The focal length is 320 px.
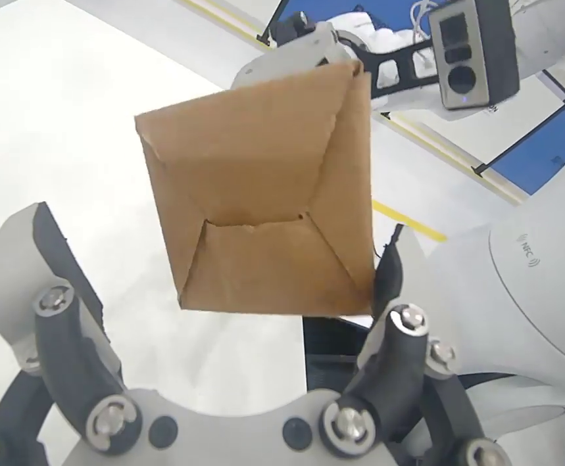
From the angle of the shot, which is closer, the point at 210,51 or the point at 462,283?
the point at 462,283

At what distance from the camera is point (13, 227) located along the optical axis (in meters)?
0.081

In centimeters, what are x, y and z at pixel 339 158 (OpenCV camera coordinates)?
(1.8, -2.4, 10.4)

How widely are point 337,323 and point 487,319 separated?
46.9 cm

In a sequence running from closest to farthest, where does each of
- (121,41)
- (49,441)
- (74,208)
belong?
(49,441)
(74,208)
(121,41)

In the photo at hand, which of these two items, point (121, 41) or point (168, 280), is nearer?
point (168, 280)

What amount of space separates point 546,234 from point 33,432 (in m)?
0.435

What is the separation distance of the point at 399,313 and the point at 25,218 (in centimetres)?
11.1

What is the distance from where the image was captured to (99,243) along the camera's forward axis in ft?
1.061

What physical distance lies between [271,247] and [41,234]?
77 millimetres

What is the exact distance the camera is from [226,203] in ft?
0.382

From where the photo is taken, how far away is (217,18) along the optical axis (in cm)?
252.9

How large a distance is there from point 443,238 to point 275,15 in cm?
230.6

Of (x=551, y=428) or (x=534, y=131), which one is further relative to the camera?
(x=534, y=131)

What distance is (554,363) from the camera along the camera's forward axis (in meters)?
0.354

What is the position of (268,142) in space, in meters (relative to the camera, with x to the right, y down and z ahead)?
(-0.005, -0.030, 0.103)

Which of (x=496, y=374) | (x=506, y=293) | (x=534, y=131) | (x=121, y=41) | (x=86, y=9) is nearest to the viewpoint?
(x=506, y=293)

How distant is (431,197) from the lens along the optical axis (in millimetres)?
2681

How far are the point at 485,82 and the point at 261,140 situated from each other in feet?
0.540

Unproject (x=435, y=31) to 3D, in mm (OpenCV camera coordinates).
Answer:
(96, -125, 198)

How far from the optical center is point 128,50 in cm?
55.6

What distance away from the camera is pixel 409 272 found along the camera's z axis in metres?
0.101

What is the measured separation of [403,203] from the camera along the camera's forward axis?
2.353 metres
